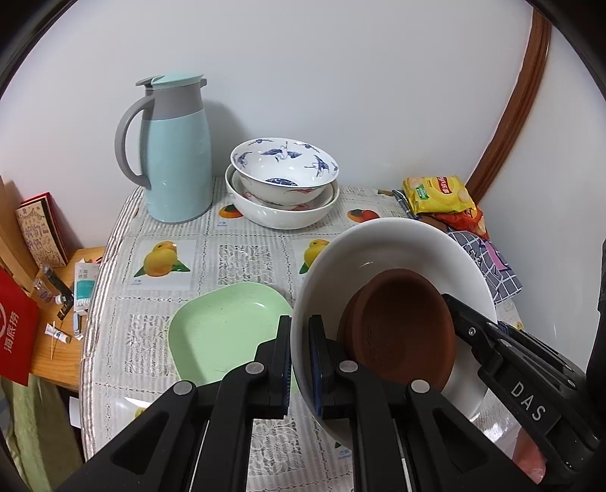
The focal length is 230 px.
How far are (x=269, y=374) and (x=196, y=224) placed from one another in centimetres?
34.0

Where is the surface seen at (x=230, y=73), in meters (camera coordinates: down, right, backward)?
(-0.329, -0.119, -0.290)

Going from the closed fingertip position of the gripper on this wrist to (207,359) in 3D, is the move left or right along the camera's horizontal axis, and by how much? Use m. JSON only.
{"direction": "left", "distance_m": 0.099}

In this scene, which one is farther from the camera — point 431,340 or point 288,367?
point 431,340

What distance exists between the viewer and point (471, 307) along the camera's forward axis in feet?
0.374

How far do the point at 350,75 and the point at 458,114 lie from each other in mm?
336

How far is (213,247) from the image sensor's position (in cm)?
33.3

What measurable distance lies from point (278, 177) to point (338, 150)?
6.26 inches

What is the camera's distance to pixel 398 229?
118mm

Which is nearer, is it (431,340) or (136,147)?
(431,340)

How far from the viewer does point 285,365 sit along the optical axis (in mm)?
80

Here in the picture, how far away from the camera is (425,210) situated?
477mm

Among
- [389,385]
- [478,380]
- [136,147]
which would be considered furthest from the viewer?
[136,147]

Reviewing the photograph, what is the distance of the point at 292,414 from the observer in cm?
21.7

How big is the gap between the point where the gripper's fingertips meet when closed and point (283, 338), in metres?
0.039

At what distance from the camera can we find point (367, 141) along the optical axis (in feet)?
1.518

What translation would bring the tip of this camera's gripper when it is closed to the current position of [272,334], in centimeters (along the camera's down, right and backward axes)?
(4.7, -3.0, -12.8)

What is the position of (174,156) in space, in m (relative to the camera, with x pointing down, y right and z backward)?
(-0.149, -0.174, -0.265)

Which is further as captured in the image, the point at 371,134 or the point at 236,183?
the point at 371,134

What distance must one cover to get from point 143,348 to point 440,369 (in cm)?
29.0

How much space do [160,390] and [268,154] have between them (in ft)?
1.378

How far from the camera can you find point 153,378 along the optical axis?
0.202 m

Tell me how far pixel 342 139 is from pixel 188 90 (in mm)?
336

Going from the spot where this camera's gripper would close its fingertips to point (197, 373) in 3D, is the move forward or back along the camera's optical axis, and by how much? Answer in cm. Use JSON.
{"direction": "forward", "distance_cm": 7.8}

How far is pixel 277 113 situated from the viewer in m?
0.376

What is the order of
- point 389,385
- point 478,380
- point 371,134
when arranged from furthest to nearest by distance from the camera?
point 371,134, point 478,380, point 389,385

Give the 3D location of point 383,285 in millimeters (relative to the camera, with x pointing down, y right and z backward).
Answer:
(11, 41, -107)
